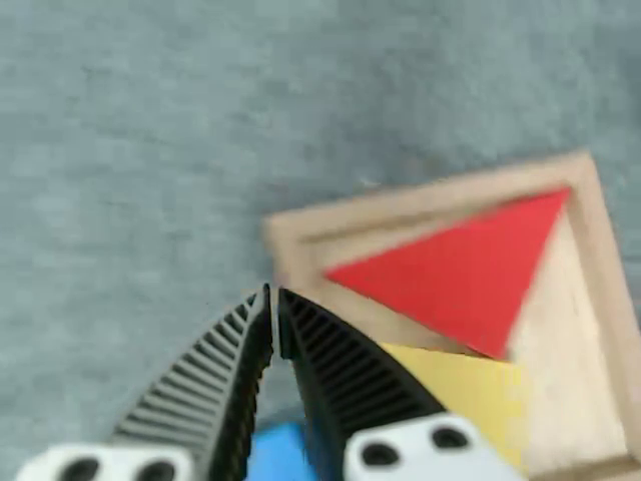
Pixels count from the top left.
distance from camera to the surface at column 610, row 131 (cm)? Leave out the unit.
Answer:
15.5
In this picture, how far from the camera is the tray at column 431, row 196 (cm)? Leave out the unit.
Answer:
15.0
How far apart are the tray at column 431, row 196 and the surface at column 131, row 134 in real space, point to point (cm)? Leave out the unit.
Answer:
10.3
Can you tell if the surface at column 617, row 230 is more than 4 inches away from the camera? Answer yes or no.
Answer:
Yes
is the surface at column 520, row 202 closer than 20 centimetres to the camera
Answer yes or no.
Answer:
Yes
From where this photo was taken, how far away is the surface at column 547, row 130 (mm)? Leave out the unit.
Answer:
154
